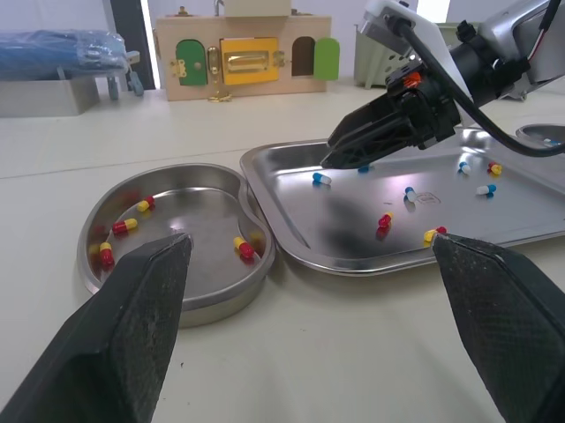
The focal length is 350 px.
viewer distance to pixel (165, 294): 80 mm
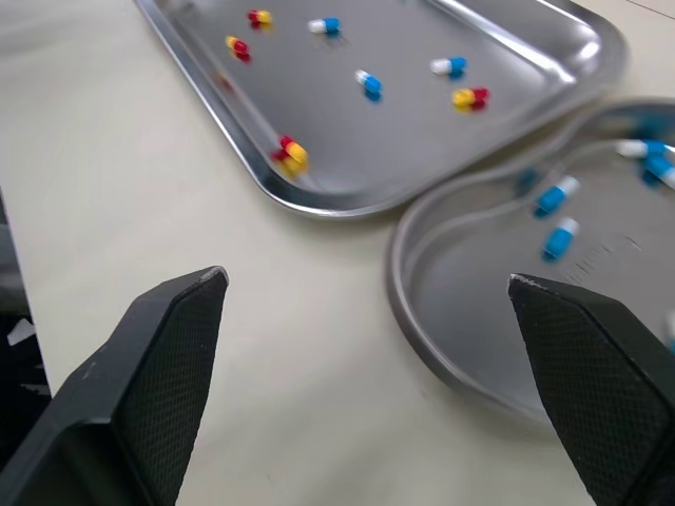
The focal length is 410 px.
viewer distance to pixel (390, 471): 137 mm
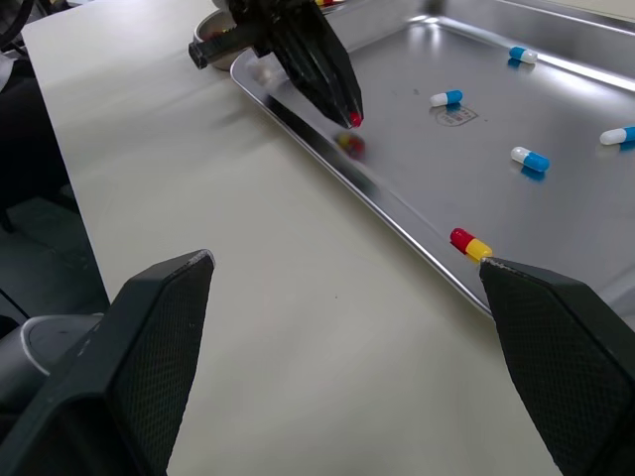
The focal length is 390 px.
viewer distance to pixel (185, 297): 80 mm
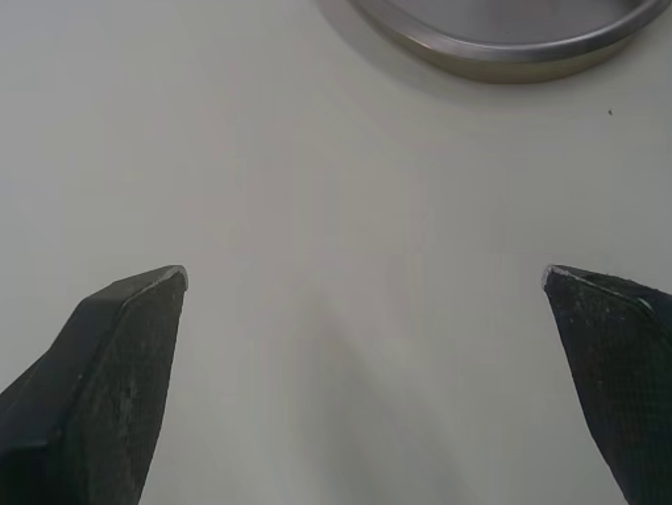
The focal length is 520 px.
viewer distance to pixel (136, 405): 74 mm
